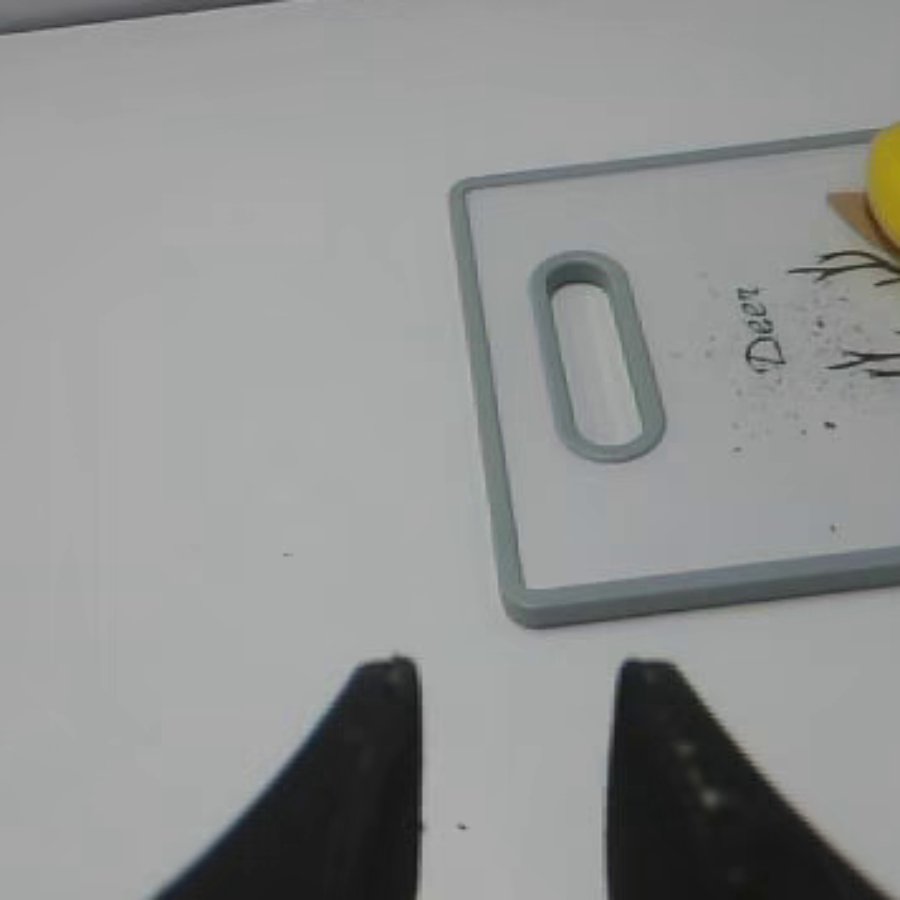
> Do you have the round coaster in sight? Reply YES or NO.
NO
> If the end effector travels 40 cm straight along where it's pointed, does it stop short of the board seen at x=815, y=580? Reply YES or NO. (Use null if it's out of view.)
NO
